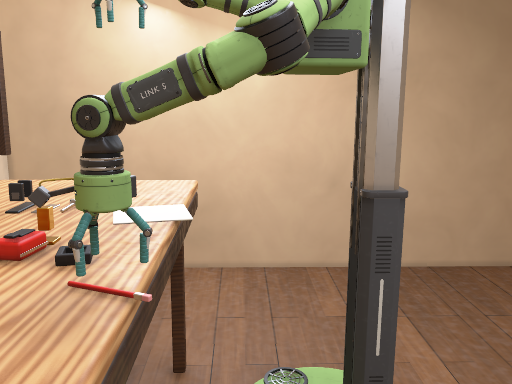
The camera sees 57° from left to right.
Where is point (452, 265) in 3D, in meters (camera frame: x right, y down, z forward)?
(1.338, 0.500, 3.195)

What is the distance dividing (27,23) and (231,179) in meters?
1.544

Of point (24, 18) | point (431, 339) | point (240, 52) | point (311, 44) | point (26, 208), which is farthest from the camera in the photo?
point (24, 18)

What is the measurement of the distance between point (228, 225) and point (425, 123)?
1432 mm

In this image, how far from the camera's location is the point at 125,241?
102.4 centimetres

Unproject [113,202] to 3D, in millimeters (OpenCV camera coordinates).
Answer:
(-209, 15, 690)

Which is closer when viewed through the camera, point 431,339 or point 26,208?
point 26,208

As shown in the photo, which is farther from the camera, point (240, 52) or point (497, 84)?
point (497, 84)

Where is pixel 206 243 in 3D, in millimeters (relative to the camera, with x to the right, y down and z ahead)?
(-328, 341, 3107)

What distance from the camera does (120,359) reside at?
2.125 ft

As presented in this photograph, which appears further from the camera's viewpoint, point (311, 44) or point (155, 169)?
point (155, 169)

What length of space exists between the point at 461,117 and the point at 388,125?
7.205ft

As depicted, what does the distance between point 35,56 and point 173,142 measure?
0.971 m

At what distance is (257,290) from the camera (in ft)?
9.047

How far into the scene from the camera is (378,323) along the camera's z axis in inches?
45.84

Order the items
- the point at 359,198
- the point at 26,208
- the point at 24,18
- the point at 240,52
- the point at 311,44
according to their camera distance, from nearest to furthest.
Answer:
the point at 240,52 < the point at 311,44 < the point at 359,198 < the point at 26,208 < the point at 24,18

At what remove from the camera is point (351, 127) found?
2.998 meters

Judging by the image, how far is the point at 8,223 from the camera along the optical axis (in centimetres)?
116.8

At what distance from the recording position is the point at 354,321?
1.198 m

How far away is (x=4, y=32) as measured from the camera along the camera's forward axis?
2.821m

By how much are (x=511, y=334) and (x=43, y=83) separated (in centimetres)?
293.7

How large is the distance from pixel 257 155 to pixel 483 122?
1471 millimetres

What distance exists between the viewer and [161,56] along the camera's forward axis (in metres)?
2.878
